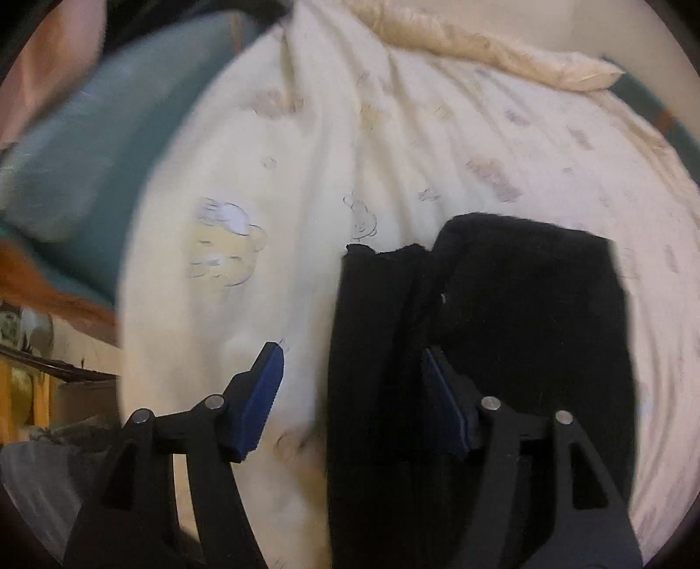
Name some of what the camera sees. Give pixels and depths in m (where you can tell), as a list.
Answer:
- blue pillow (101, 145)
- rolled cream blanket (481, 47)
- cream bed sheet (245, 184): 0.169 m

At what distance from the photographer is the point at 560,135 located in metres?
0.310

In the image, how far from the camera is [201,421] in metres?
0.062

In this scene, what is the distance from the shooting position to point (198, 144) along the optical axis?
16.2cm

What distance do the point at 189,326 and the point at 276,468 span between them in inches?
3.97

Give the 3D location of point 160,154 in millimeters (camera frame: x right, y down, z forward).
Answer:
(-148, -98, 152)

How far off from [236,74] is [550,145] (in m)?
0.450

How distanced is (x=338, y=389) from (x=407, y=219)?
5.94 inches

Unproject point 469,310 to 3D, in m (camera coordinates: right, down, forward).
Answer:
(0.063, 0.016, 0.136)

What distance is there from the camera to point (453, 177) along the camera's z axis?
0.250 metres

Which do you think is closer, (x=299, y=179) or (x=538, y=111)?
(x=299, y=179)

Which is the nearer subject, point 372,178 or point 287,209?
point 287,209

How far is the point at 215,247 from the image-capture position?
15.1 cm

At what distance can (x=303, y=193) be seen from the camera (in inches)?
7.43

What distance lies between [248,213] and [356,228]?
0.279 feet

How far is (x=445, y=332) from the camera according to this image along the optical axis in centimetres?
13.6

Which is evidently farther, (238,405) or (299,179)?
(299,179)

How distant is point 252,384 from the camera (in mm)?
84
